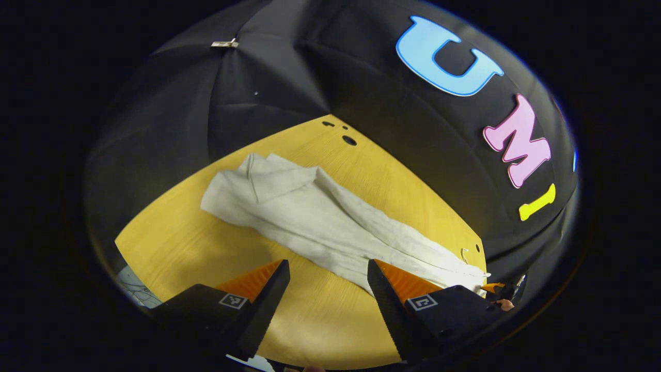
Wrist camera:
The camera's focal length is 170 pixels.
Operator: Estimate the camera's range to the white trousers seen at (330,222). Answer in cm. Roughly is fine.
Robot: Roughly 24 cm.
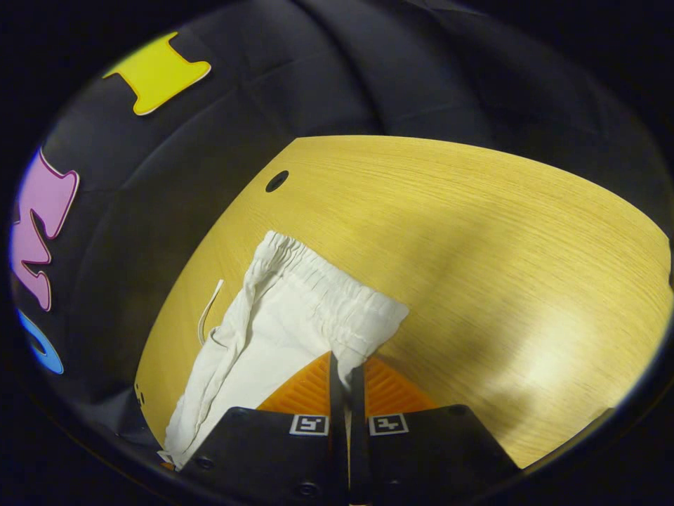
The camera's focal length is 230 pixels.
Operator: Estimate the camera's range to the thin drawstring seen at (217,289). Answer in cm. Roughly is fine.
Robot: Roughly 30 cm.
